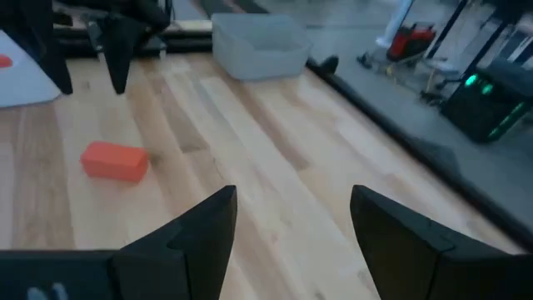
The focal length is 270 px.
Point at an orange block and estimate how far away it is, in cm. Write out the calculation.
Pixel: (115, 162)
Edge pixels: (112, 178), (116, 145)
Size in the image = √((116 - 112)² + (178 - 145)²) = 33 px
Real size ≈ 3.8 cm
Depth = focal length · real size / size in the image = 270 · 3.8 / 33 = 31.1 cm
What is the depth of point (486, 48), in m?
2.883
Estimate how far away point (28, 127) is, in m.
0.346
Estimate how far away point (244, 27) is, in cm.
58.8
